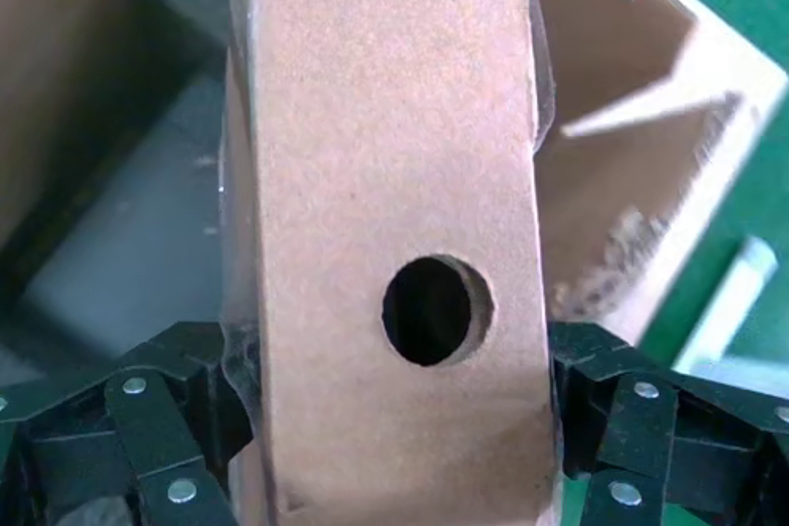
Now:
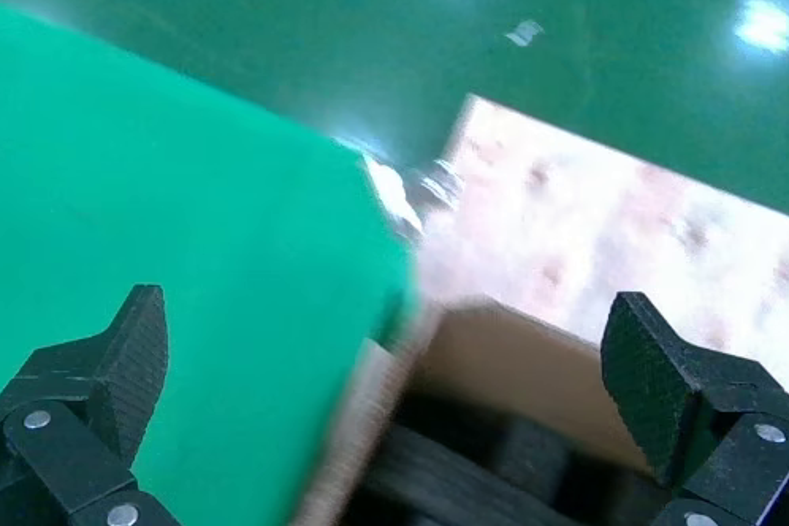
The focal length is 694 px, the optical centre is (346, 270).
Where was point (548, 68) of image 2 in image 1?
out of view
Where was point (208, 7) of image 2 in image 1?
out of view
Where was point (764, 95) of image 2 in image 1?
out of view
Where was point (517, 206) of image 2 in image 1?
out of view
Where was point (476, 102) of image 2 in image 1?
out of view
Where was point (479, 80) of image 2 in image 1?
out of view
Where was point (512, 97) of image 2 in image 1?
out of view
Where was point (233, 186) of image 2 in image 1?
out of view
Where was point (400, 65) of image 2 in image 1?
out of view
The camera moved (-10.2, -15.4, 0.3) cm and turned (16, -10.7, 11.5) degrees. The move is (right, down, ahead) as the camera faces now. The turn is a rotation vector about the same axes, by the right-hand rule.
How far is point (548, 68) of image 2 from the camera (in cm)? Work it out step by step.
In image 1: out of view, so can't triangulate
Depth by eye ≈ 60.0 cm
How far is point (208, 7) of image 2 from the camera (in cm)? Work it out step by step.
In image 1: out of view, so can't triangulate
Depth by eye ≈ 62.7 cm
